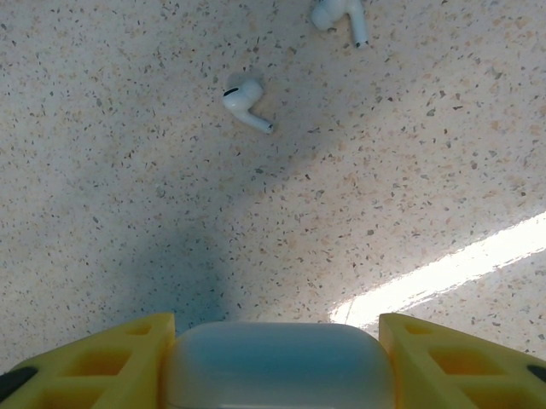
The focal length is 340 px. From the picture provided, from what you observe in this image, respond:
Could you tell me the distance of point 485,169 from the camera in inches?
6.55

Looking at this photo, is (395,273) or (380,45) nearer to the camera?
(380,45)

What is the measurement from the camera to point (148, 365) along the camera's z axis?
71 millimetres

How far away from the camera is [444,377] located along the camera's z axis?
60 mm

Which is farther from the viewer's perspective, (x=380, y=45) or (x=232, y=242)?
(x=232, y=242)

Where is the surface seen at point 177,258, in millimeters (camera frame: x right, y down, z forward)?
(-69, 36, 236)

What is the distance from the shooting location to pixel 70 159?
0.238 m

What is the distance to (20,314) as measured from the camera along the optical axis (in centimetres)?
30.5

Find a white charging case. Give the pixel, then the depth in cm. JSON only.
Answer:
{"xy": [277, 366], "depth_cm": 7.6}

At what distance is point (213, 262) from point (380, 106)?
14.3 centimetres

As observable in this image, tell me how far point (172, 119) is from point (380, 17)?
0.425 feet

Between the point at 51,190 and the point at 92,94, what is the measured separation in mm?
86

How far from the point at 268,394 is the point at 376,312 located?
5.77 inches

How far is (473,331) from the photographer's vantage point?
0.190m

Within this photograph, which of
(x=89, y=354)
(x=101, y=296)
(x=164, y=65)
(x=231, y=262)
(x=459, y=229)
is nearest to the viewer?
(x=89, y=354)

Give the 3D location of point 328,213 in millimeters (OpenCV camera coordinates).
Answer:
(31, 3, 196)

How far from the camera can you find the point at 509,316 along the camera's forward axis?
183mm

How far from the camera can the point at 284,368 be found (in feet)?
0.248
